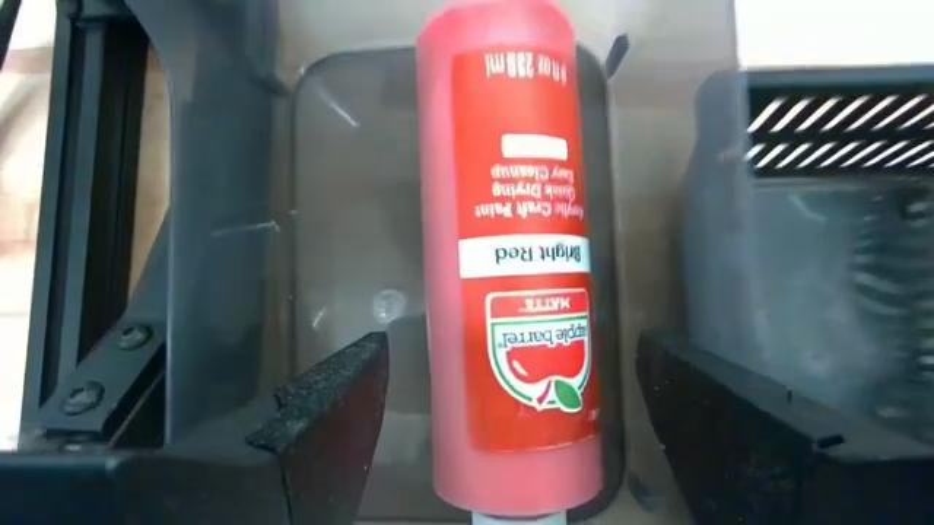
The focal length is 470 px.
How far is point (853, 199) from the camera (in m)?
0.157
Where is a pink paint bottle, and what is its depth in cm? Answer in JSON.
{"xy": [504, 213], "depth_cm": 10.3}
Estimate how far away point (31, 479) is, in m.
0.035
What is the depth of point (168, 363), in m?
0.121
